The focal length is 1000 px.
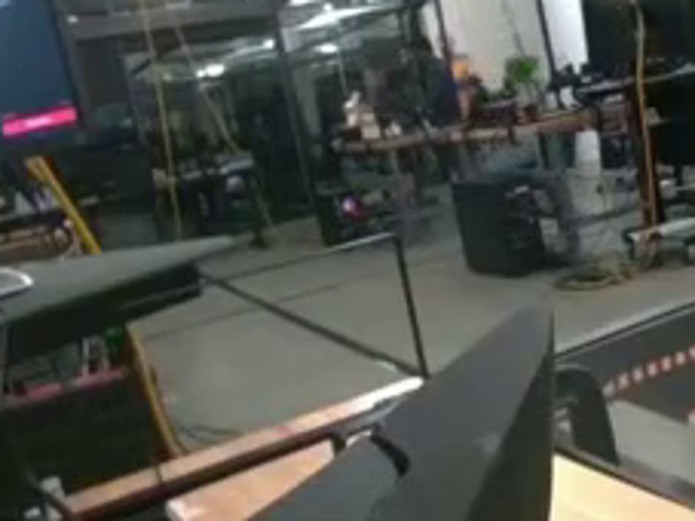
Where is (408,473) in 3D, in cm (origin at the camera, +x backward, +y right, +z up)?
(-7.1, 0.5, -1.5)

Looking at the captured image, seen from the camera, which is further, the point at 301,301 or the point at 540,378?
the point at 301,301

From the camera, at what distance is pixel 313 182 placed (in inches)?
228.76

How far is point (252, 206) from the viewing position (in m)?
5.727

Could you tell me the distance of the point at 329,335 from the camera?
4459 mm

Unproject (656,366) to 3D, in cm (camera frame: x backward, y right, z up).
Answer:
(-340.3, 107.9, -37.9)

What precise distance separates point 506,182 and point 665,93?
105.0cm

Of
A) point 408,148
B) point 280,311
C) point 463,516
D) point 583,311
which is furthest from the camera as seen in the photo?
point 408,148

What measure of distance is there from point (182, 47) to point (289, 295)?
4.688ft

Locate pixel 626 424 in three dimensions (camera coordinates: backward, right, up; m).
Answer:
(-3.006, 0.851, -0.508)

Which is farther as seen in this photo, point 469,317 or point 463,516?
point 469,317

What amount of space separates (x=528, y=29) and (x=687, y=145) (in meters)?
1.427

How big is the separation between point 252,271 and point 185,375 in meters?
1.520

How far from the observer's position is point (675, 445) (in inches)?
107.78

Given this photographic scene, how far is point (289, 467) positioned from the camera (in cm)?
73.0

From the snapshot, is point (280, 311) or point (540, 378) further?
point (280, 311)

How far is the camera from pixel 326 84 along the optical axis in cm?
569.7

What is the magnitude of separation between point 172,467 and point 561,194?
14.393ft

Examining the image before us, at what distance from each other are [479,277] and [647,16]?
5.266ft

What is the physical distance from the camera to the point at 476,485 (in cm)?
6.8

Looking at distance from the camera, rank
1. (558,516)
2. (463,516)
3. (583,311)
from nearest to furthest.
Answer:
(463,516) → (558,516) → (583,311)

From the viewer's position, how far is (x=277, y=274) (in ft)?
19.678

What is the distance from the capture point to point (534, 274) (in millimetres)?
5137
